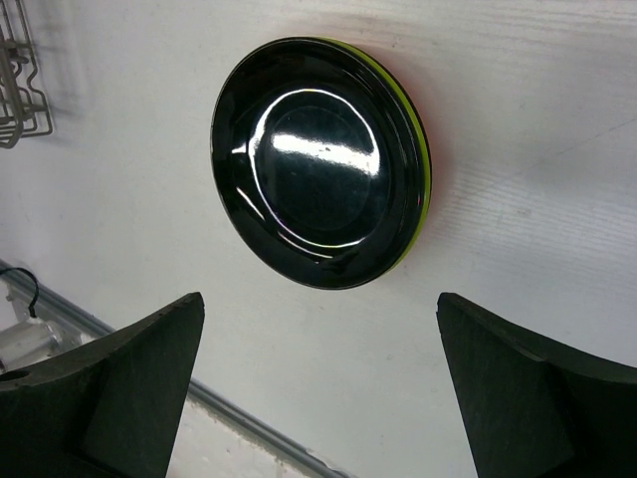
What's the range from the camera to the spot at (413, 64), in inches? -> 8.3 inches
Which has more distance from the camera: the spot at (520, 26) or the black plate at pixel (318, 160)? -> the black plate at pixel (318, 160)
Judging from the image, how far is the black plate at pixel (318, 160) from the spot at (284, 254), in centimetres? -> 7.0 centimetres
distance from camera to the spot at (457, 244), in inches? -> 9.3 inches
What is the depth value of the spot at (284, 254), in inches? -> 10.5 inches
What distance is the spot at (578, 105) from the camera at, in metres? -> 0.180 metres
